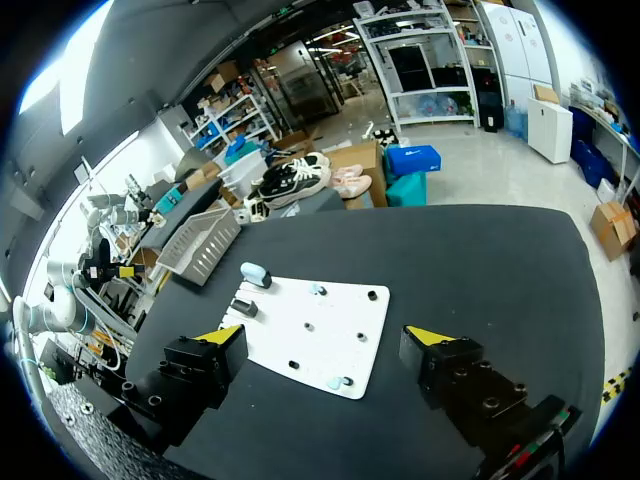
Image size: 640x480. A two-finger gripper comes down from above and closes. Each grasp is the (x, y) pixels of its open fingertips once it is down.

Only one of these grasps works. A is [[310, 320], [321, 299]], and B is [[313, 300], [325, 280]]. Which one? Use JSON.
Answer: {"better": "B", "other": "misses"}

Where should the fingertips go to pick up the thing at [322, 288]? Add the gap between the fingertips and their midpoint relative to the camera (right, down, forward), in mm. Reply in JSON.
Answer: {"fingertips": [[311, 298], [324, 281]], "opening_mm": 34, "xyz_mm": [-10, 61, 329]}

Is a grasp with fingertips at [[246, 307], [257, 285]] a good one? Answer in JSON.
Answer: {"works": false, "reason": "finger_hits_object"}

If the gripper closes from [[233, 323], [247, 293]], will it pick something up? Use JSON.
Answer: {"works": true}

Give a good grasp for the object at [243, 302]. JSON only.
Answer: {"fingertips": [[242, 321], [253, 298]]}

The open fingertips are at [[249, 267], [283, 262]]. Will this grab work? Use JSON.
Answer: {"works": false, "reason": "slips"}

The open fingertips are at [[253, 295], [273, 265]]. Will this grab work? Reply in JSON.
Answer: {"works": true}

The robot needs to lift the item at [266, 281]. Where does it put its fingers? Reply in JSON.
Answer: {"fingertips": [[244, 280], [278, 276]]}

